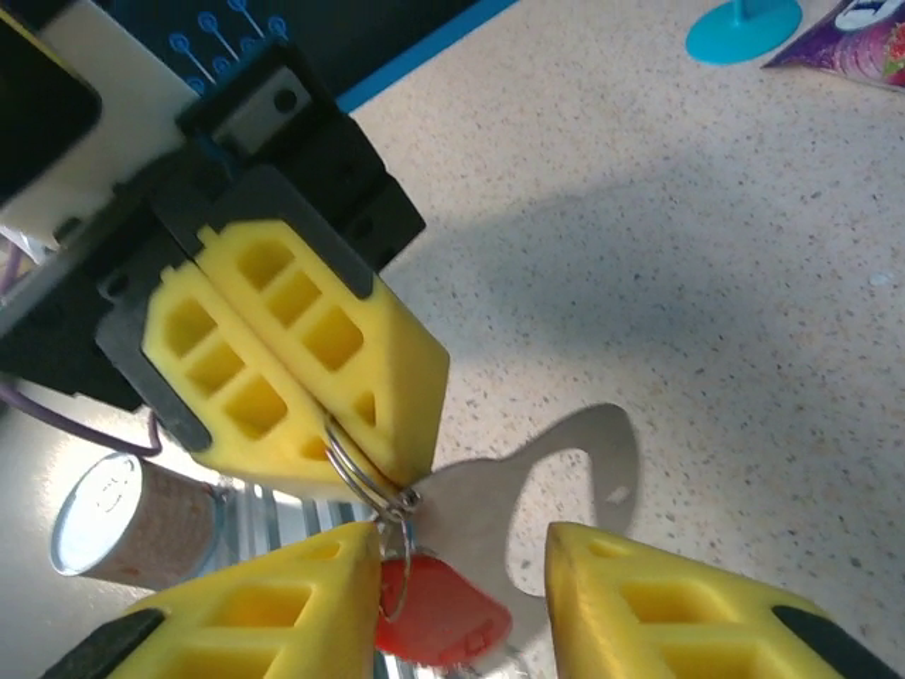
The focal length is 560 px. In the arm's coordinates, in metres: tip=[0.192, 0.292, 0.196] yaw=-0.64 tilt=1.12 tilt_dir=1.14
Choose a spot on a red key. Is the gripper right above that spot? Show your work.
Red key: pixel (447, 623)
Where the gripper would land: (637, 658)
Offset right in the image ~ -0.017 m
Offset up in the image ~ -0.006 m, after correcting for the viewing angle (in raw pixels, the point is above the landing spot)
Image right, in the arm's axes = (cos(yaw), sin(yaw)) = (cos(-0.64), sin(-0.64)) = (0.802, -0.597)
Image up, in the arm's axes = (-sin(yaw), cos(yaw)) = (0.597, 0.802)
Move = offset right * image right + offset up * image up = -0.017 * (0.802, -0.597) + (-0.006) * (0.597, 0.802) = (-0.017, 0.005) m
Goal = tip + move = (0.192, 0.292) + (-0.017, 0.005) = (0.175, 0.297) m
Distance to move = sqrt((-0.017)**2 + 0.005**2) = 0.018 m
Lined up (within 0.02 m)? 0.018 < 0.02, so yes
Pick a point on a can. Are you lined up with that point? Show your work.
Can: pixel (136, 524)
Where the gripper would land: (637, 658)
Offset right in the image ~ -0.259 m
Offset up in the image ~ 0.074 m
Image right, in the arm's axes = (cos(yaw), sin(yaw)) = (cos(-0.64), sin(-0.64)) = (0.802, -0.597)
Image up, in the arm's axes = (-sin(yaw), cos(yaw)) = (0.597, 0.802)
Move = offset right * image right + offset up * image up = -0.259 * (0.802, -0.597) + 0.074 * (0.597, 0.802) = (-0.164, 0.214) m
Goal = tip + move = (0.192, 0.292) + (-0.164, 0.214) = (0.028, 0.506) m
Distance to move = sqrt((-0.164)**2 + 0.214**2) = 0.270 m
Lined up (within 0.02 m)? 0.270 >= 0.02, so no
